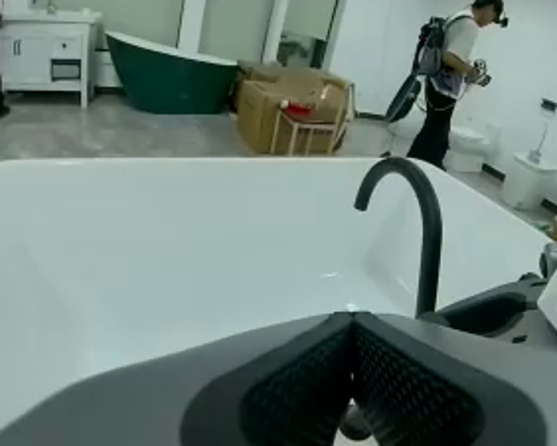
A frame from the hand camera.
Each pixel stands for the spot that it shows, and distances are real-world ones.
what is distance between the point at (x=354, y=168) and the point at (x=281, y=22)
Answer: Roughly 296.5cm in a straight line.
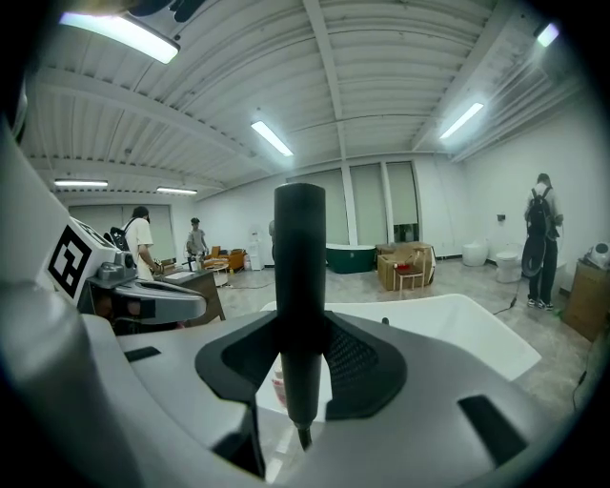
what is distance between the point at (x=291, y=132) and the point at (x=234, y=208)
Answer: Roughly 339.0cm in a straight line.
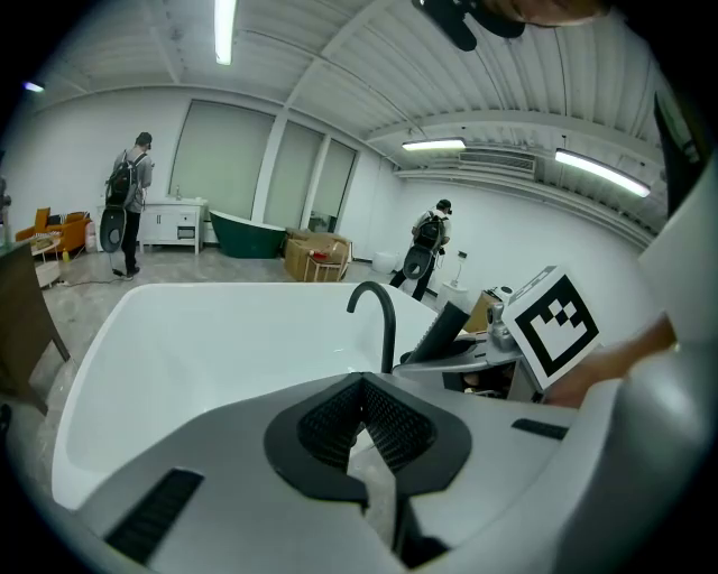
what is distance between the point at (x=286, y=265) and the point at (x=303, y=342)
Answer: Roughly 193.7cm in a straight line.
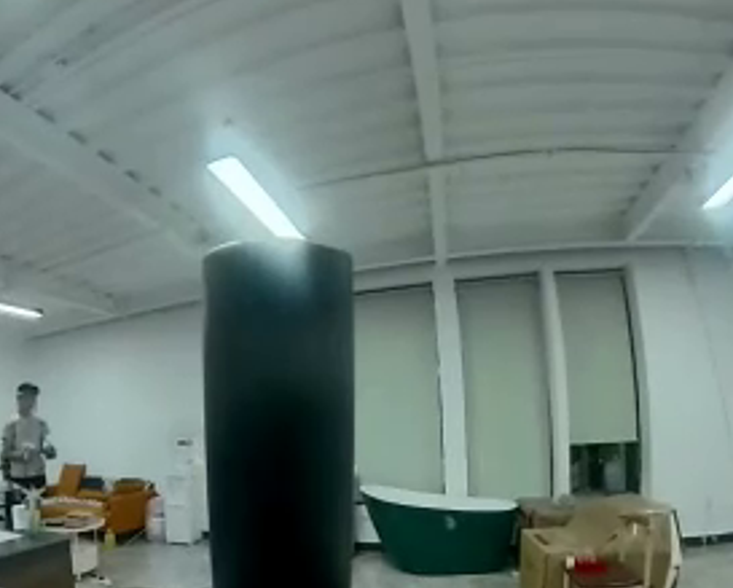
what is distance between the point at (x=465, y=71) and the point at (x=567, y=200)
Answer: Roughly 172.6cm in a straight line.
